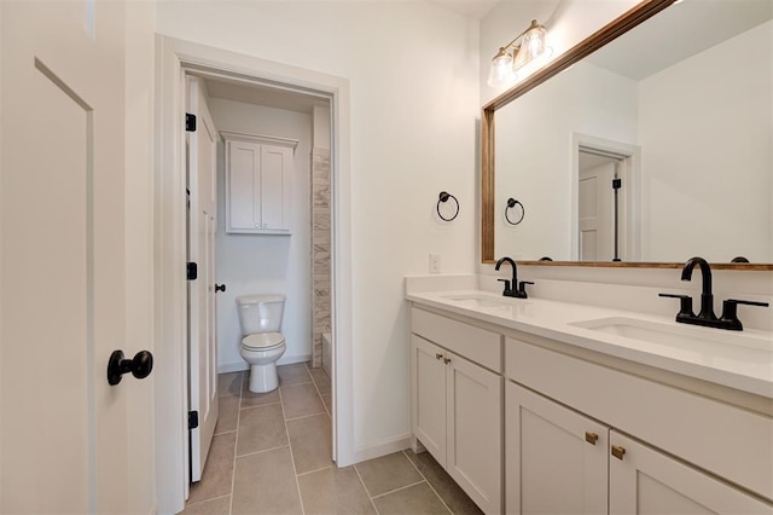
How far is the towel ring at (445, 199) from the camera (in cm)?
188.6
